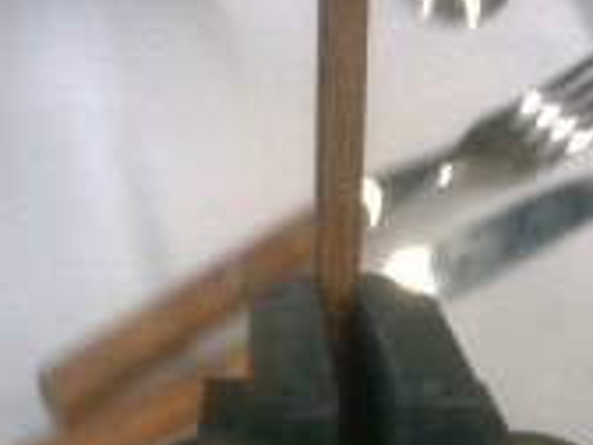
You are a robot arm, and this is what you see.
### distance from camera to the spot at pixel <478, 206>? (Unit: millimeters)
232 millimeters.

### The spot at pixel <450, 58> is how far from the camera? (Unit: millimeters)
256 millimeters.

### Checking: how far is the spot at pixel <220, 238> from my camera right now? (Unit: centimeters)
23.2 centimeters.

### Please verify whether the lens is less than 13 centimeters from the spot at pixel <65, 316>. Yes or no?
No.

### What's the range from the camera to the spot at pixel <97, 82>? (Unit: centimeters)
25.9 centimeters.

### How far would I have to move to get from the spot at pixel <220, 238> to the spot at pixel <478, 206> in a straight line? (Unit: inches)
3.1 inches.

